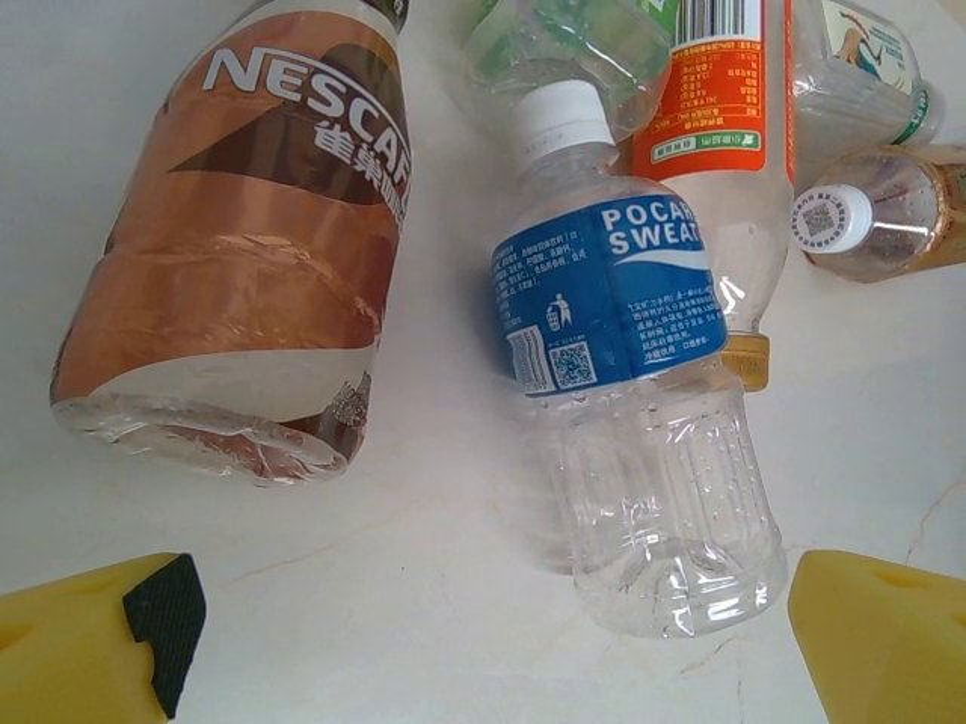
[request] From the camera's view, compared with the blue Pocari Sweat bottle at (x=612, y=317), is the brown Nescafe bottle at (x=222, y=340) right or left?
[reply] left
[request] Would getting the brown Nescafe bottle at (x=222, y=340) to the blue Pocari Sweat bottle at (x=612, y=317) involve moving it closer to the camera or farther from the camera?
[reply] farther
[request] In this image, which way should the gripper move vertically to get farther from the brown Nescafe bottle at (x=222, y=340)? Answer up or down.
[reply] down
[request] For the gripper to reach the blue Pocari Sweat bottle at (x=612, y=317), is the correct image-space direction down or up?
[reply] up
